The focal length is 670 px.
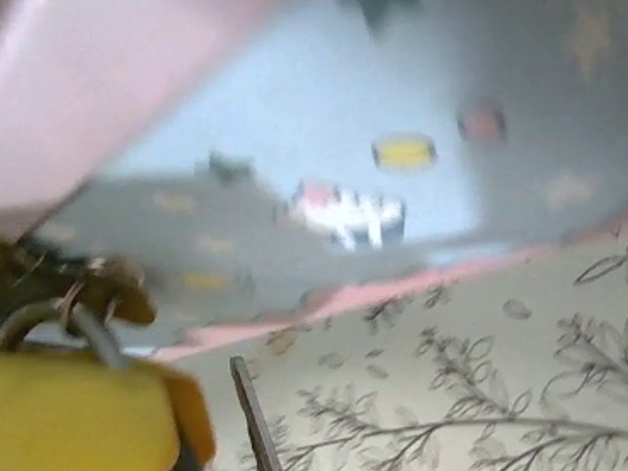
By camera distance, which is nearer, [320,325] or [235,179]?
[235,179]

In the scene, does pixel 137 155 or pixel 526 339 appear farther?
pixel 526 339

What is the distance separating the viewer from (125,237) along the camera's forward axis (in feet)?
0.291

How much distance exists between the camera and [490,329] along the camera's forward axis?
139 millimetres

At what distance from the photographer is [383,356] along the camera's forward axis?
157 millimetres

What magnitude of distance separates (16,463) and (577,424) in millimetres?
98

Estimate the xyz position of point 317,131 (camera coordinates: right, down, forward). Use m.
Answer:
(0.000, -0.010, 0.065)

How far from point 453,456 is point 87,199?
0.098 meters

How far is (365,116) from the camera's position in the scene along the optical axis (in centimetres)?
6.3

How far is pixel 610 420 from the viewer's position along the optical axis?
12.0cm

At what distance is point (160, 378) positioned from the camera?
0.330 feet

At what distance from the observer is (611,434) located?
0.119 m

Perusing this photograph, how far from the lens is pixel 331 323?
0.557ft

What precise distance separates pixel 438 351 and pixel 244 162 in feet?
0.296

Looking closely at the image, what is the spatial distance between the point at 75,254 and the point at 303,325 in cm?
9.1

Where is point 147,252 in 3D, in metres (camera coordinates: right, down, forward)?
(-0.024, 0.002, 0.093)

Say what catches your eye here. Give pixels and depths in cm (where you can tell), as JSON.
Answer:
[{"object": "key", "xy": [264, 442]}, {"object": "flowered tabletop", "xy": [596, 400], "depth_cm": 12.2}, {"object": "padlock", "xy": [51, 315], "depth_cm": 10.3}, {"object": "starred underside", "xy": [426, 60]}]

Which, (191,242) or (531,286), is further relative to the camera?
(531,286)
